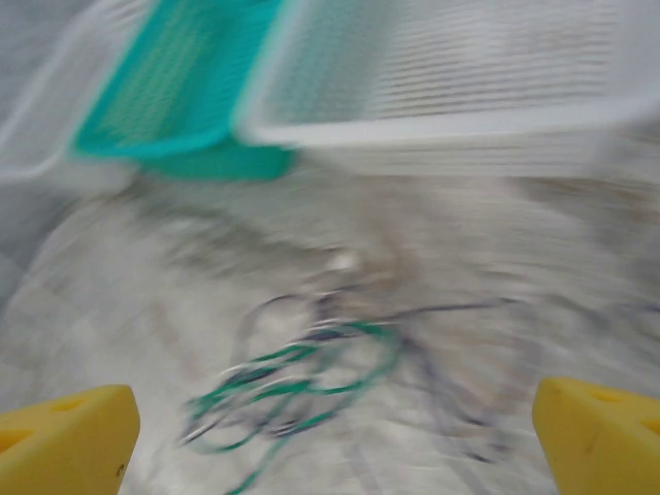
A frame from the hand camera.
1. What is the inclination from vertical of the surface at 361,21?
approximately 17°
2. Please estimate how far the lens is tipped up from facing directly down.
approximately 39°
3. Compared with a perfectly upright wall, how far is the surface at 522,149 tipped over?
approximately 17°
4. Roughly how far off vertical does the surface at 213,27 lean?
approximately 14°
